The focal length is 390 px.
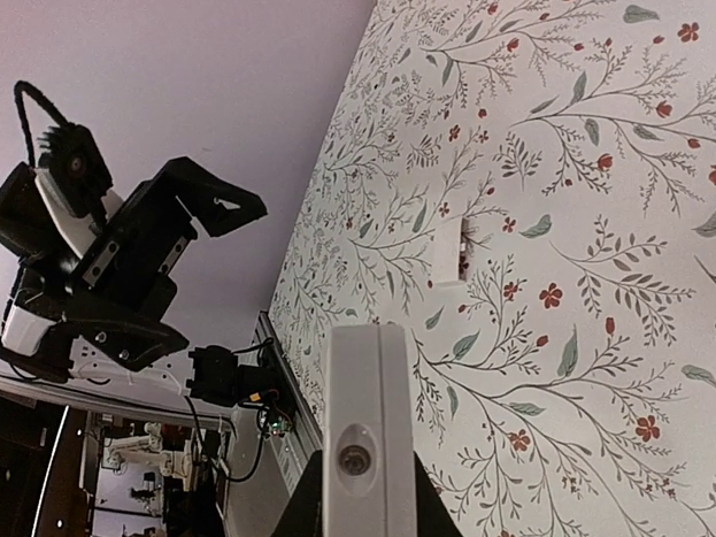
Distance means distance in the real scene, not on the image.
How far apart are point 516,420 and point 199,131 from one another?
2.237 feet

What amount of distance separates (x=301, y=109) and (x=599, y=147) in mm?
614

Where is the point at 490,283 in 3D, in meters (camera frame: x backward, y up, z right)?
(-0.283, -0.011, 0.099)

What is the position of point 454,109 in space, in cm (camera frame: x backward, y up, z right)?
(-36.5, 15.9, 9.7)

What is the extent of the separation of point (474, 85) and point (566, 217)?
0.184 metres

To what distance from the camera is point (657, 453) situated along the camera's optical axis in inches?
5.64

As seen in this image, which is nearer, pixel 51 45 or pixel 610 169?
pixel 610 169

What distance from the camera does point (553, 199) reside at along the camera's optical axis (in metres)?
0.244

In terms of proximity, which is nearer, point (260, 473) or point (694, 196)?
point (694, 196)

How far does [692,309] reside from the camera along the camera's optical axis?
0.481 ft

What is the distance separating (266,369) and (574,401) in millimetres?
524

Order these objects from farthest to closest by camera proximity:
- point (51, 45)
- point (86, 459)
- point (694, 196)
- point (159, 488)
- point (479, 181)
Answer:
point (159, 488), point (86, 459), point (51, 45), point (479, 181), point (694, 196)

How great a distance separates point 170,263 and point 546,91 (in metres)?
0.315

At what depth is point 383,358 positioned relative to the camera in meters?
0.069

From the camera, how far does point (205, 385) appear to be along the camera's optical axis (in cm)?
53.8

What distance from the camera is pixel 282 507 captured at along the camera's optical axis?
1.714 feet

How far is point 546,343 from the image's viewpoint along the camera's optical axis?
0.226 meters

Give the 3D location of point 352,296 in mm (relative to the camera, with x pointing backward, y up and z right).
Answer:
(-471, -33, -7)

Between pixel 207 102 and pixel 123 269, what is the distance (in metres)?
0.524

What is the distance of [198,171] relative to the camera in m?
0.242

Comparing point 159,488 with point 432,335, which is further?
point 159,488

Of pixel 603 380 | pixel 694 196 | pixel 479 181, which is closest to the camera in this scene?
pixel 694 196

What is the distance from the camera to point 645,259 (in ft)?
0.579
